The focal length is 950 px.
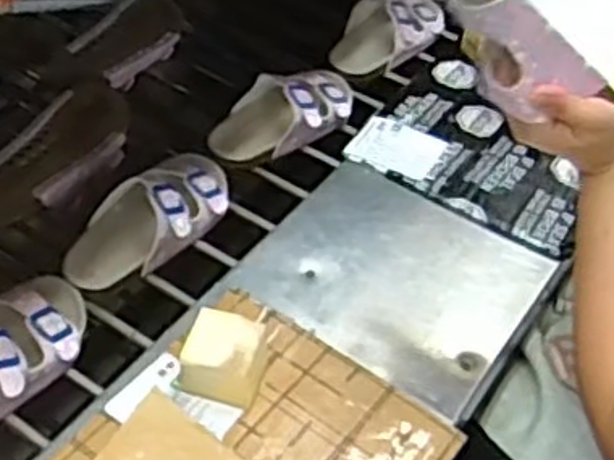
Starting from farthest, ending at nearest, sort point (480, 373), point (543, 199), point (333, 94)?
point (333, 94), point (543, 199), point (480, 373)

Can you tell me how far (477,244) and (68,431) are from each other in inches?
17.08

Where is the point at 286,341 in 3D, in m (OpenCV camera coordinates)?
(-0.018, 0.094, 0.816)

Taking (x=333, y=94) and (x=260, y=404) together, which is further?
(x=333, y=94)

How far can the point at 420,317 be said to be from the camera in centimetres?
88.2

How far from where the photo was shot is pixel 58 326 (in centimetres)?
81.6

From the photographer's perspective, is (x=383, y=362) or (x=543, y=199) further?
(x=543, y=199)

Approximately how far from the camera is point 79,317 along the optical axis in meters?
0.852

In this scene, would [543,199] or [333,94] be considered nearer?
[543,199]

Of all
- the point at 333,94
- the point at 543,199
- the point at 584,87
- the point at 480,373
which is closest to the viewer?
the point at 584,87

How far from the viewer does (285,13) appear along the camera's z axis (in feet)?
5.784

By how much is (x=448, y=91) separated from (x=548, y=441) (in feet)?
1.427

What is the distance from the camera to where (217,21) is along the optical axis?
1.814 m

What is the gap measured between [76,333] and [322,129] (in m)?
0.388

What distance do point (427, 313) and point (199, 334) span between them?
0.802 feet

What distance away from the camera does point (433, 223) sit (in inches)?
37.82

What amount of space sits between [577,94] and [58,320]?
1.523 feet

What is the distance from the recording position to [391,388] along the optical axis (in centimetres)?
79.3

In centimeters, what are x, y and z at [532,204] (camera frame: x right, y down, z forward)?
(23.0, -2.7, 99.2)

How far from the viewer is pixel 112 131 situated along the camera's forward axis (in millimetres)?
1024

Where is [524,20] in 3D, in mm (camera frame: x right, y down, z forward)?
(152, -148, 676)

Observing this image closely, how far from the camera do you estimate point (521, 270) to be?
3.054ft

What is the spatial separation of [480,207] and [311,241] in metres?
0.183
